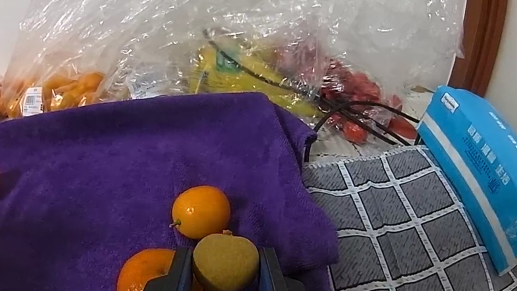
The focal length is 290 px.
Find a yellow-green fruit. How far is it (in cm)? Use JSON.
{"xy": [225, 260], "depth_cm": 10.8}
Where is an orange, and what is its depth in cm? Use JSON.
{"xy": [200, 212], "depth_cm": 15.9}
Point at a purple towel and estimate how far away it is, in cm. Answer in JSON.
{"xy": [91, 180], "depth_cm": 21.5}
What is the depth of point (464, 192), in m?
0.171
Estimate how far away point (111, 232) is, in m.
0.179
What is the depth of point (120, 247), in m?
0.171
